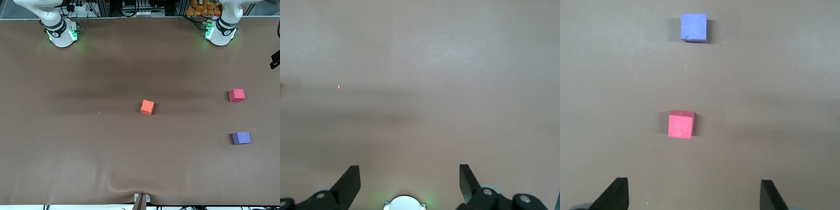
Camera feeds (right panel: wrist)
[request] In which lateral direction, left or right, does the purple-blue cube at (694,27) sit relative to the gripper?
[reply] It's left for the purple-blue cube at (694,27).
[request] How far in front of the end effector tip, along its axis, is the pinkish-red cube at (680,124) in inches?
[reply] I'd say 16.5in.
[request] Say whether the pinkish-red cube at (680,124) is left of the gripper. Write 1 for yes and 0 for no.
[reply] 1
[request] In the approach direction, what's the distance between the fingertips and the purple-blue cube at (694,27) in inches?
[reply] 15.4in forward.
